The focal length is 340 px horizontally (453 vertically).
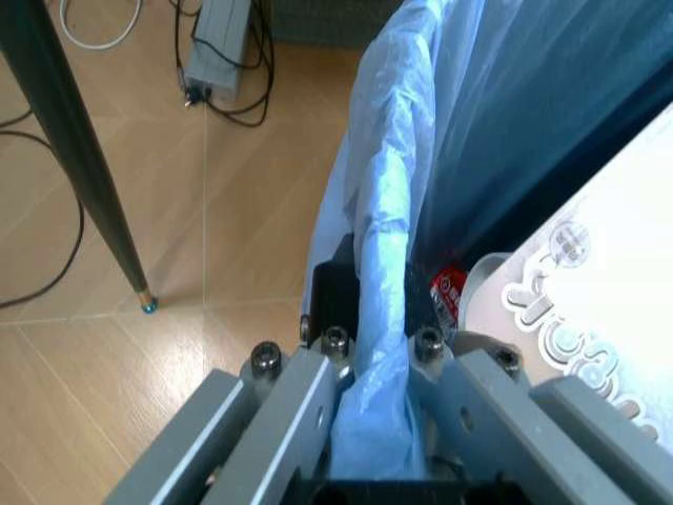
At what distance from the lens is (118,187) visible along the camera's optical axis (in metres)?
0.774

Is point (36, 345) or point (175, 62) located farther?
point (175, 62)

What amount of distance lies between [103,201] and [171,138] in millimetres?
466

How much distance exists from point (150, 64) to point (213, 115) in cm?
18.5

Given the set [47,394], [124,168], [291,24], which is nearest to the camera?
[47,394]

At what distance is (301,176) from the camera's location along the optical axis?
877 millimetres

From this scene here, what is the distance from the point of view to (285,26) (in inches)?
36.37

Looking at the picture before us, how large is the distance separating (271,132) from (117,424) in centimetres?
59.7

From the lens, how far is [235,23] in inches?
34.66

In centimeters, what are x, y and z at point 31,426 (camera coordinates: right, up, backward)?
(-57.7, -24.0, -64.1)

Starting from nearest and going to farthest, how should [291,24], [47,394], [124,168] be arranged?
[47,394]
[124,168]
[291,24]

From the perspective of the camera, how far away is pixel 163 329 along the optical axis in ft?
2.393

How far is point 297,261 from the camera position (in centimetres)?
82.8

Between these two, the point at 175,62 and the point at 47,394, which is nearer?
the point at 47,394

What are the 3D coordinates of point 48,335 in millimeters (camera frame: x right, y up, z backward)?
(-575, -117, -677)

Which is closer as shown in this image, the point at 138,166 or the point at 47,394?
the point at 47,394

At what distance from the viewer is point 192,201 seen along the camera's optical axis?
31.68 inches

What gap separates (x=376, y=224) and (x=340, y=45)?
0.965m

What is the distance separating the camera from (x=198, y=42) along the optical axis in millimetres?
849

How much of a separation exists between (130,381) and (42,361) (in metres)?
0.165

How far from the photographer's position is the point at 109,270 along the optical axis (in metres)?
0.728

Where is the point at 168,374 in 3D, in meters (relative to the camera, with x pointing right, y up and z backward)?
(-0.349, -0.183, -0.712)

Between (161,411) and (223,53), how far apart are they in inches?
25.31
